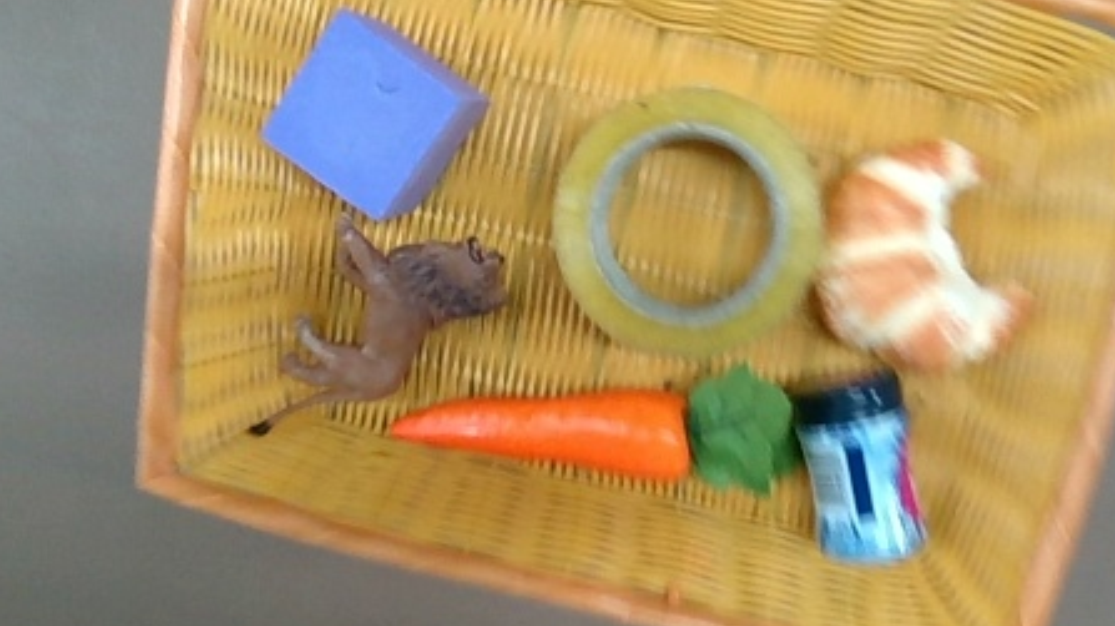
With sorted(objs, key=lambda o: o.x), would the purple cube near 372,115 appear after or before a detection at the image's centre column?
1. before
2. after
1.
If you cut the picture in two and binned the half without the purple cube near 372,115, which half, right or left, did you bin?
1. left
2. right
2.
